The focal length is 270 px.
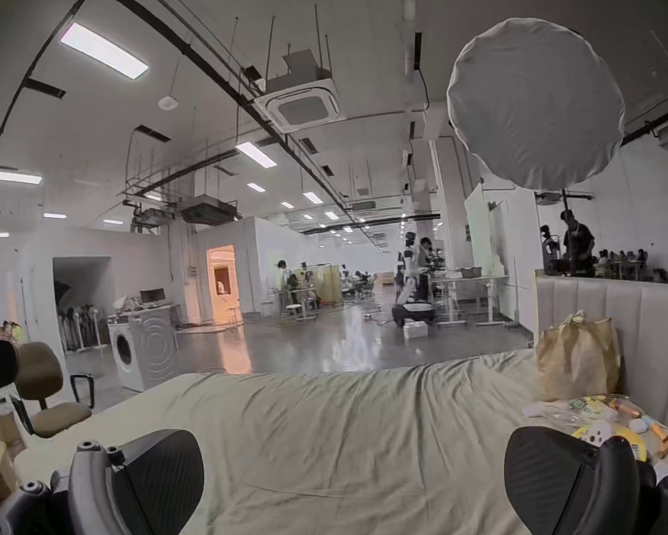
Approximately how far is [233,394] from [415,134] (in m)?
7.383

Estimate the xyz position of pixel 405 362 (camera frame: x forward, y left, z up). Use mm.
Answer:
(2590, -744, -973)

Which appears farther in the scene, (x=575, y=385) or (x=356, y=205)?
(x=356, y=205)

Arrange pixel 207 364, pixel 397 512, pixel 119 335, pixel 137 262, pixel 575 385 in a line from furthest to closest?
pixel 137 262 → pixel 207 364 → pixel 119 335 → pixel 575 385 → pixel 397 512

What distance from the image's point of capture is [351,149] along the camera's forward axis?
25.195ft

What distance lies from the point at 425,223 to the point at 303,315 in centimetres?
421.3

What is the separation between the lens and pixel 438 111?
3.790m

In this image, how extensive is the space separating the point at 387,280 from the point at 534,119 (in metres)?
6.493

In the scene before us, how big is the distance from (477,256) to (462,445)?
13.488 feet

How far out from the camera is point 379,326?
4530mm

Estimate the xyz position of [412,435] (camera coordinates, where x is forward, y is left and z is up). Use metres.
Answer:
(0.588, -0.204, -0.437)

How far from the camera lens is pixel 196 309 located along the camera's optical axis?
7299 mm

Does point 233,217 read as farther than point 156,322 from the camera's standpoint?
Yes

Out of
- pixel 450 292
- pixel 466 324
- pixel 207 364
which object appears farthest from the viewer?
pixel 450 292

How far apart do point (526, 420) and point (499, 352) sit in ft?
7.147

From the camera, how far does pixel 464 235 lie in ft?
17.989

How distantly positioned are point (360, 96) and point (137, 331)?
6200 mm

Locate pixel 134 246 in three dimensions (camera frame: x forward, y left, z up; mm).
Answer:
(6247, 5570, 769)

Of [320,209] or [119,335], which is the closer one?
[119,335]

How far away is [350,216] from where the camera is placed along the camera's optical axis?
780.5cm

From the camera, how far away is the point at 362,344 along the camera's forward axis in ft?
11.854

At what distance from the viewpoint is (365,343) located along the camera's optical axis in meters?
3.646

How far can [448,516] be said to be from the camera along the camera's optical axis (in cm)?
29.9
